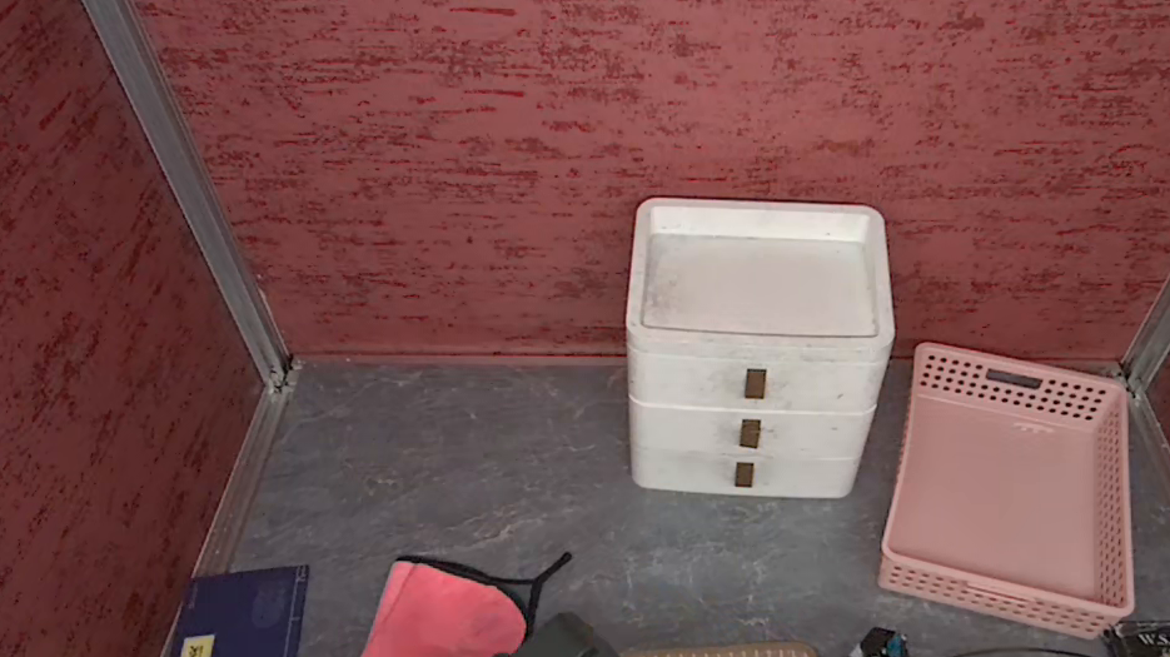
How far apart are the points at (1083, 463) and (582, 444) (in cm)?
63.0
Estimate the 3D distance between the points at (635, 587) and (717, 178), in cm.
47.8
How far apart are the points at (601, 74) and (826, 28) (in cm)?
23.4
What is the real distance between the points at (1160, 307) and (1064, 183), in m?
0.256
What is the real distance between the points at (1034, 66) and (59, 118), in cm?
95.0
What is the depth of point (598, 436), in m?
1.159
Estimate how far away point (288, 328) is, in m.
1.235
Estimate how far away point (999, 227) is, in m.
1.101
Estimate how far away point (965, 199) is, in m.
1.067
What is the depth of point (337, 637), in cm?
97.2
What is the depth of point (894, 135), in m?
1.002
